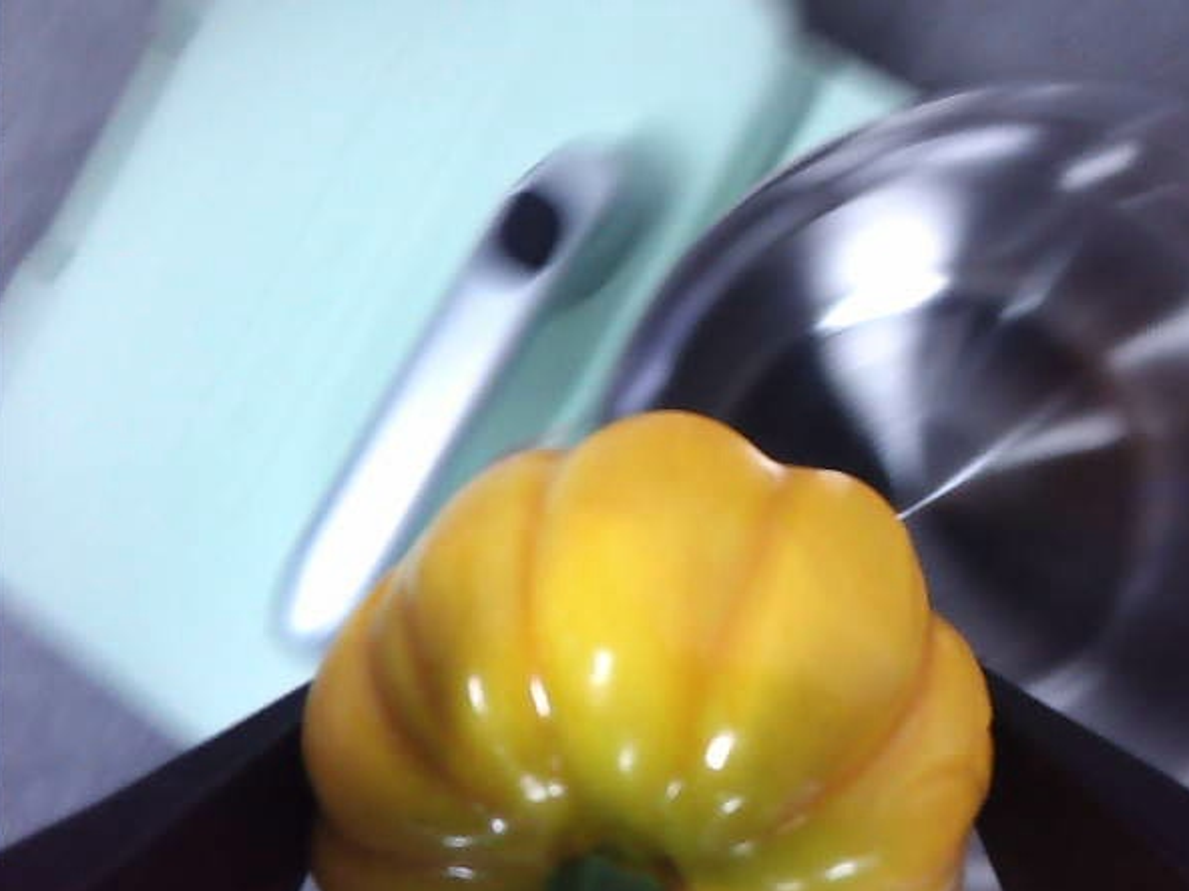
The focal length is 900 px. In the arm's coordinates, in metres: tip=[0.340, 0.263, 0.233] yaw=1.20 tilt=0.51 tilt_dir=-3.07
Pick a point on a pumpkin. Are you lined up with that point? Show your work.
Pumpkin: at (651, 693)
Going straight down, the gripper lands at: (656, 696)
Error right in the picture ≈ 0.008 m
Error up in the picture ≈ 0.006 m
Picture right, in the arm's axes = (cos(yaw), sin(yaw)) = (cos(1.20), sin(1.20)) = (0.362, 0.932)
Picture up, in the arm's axes = (-sin(yaw), cos(yaw)) = (-0.932, 0.362)
Move = error right * picture right + error up * picture up = 0.008 * (0.362, 0.932) + 0.006 * (-0.932, 0.362) = (-0.003, 0.010) m
Target = tip + move = (0.340, 0.263) + (-0.003, 0.010) = (0.337, 0.273) m
Distance to move = sqrt((-0.003)^2 + 0.010^2) = 0.010 m
Lined up (within 0.02 m)? 0.010 < 0.02, so yes
